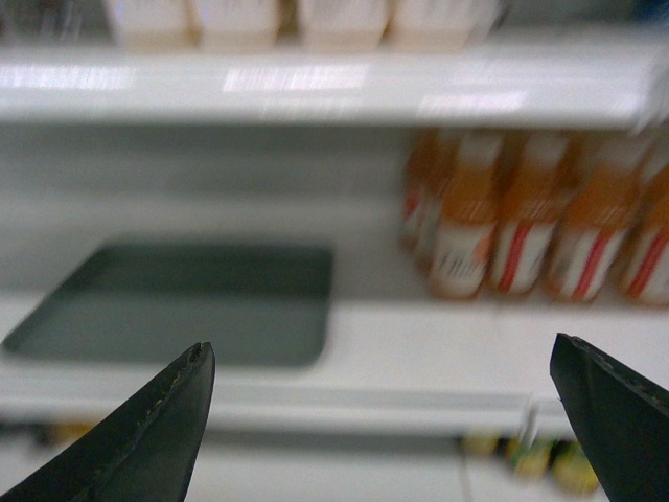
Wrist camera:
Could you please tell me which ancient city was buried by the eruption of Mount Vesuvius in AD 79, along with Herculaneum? Pompeii
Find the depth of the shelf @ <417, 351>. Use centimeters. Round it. Approximately 44 cm.
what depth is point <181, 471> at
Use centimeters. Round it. Approximately 8 cm.
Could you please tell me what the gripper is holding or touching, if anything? Nothing; it appears empty.
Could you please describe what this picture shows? This blurry picture shows white shelves holding a dark grey tray on the left and a group of orange-brown bottles with white caps on the right, with two black gripper fingers in the foreground.
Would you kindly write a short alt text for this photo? An open black gripper faces blurry white shelves with a dark tray and orange-brown bottles.
